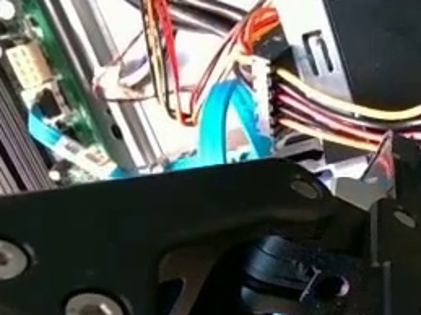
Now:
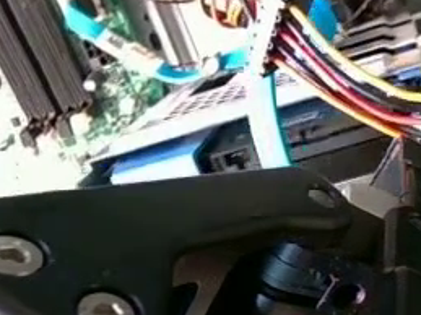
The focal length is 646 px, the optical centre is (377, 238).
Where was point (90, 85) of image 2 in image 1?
[54, 175]
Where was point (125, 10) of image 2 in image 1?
[88, 106]
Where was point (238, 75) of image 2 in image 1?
hidden
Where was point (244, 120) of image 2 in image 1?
hidden
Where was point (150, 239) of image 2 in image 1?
on the gripper
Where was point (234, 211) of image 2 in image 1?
on the gripper
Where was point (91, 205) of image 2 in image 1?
on the gripper
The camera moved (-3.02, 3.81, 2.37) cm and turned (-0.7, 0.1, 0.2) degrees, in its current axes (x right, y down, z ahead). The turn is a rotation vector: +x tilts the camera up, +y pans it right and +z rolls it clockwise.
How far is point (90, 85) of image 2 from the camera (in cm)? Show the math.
Match in image 1: (54, 175)
Lens distortion: small
Without the rotation = (54, 175) rotated by (0.7, -0.1, -0.2) degrees = (52, 168)
Parallax in y = 168 − 85 = 83 px
Pixels from centre = 168 − 238 = -70 px
Depth = (focal length × move down − pixels from centre × move ahead) / parallax = (646 × 3.81 − (-70) × 2.37) / 83 = (2461.26 − (-165.9)) / 83 = 2627.16 / 83 = 31.7 cm
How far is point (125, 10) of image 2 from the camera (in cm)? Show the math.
Match in image 1: (88, 106)
Lens distortion: small
Without the rotation = (88, 106) rotated by (0.7, -0.1, -0.2) degrees = (85, 99)
Parallax in y = 99 − 10 = 89 px
Pixels from centre = 99 − 238 = -139 px
Depth = (focal length × move down − pixels from centre × move ahead) / parallax = (646 × 3.81 − (-139) × 2.37) / 89 = (2461.26 − (-329.43)) / 89 = 2790.69 / 89 = 31.4 cm
